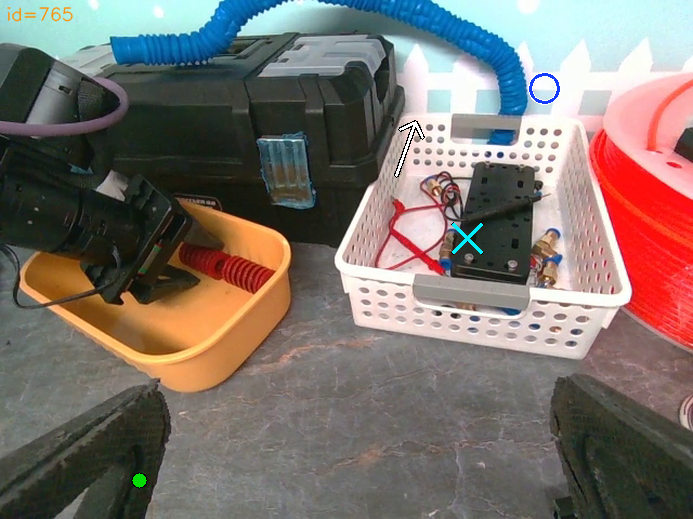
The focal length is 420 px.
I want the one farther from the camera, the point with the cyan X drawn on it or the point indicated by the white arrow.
point indicated by the white arrow
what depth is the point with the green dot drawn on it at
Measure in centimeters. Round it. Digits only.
8
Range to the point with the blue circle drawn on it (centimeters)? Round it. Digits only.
48
